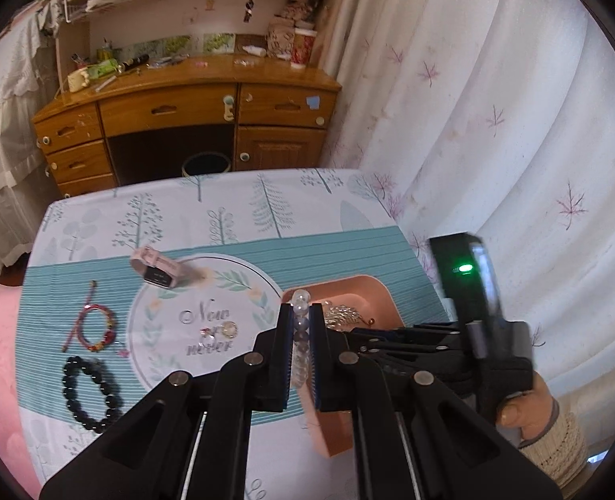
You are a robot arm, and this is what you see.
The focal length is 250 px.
Q1. Is it the case that pixel [405, 59] lies farther from the camera than pixel [466, 238]? Yes or no?
A1. yes

Q2. Checking: how far is pixel [343, 54] from pixel [185, 345]? Tell me briefly.
A2. Somewhere around 1042 mm.

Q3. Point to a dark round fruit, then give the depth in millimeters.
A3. I don't see the dark round fruit anywhere in the frame.

Q4. i need the depth for the wooden desk seen at [179, 121]
Tell me briefly.
A4. It's roughly 645 mm from the lens.

